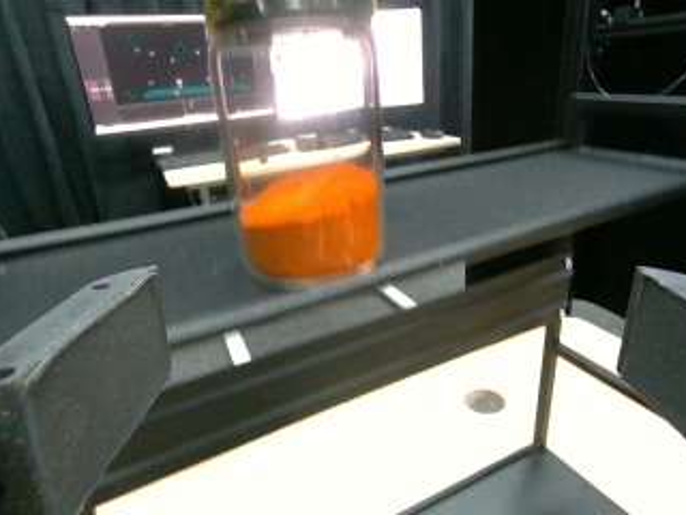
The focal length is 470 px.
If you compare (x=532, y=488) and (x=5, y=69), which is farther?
(x=5, y=69)

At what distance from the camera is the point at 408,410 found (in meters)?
0.466

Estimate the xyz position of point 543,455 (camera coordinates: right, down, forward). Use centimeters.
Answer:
(17.5, 17.3, 40.1)

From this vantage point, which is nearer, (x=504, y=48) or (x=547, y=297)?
(x=547, y=297)

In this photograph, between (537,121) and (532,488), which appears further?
(537,121)

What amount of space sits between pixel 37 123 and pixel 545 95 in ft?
6.073

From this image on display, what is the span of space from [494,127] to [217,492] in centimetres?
118.2

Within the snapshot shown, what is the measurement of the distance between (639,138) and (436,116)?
1197 mm

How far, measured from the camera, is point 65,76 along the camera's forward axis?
1832 mm

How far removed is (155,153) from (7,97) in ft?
1.830

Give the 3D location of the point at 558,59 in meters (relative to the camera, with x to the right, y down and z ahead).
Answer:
(0.613, -0.564, 1.313)

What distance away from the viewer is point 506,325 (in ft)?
1.025

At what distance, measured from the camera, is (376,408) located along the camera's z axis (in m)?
0.471

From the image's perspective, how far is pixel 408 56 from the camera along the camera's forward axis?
1.939 m

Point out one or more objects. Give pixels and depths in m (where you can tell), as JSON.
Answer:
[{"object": "lit monitor", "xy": [157, 65], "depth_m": 1.784}, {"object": "black two-tier rack", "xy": [554, 198]}]

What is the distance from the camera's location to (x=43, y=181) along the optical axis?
1.896 meters

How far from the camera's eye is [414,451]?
417 millimetres

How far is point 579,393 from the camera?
46.9 cm
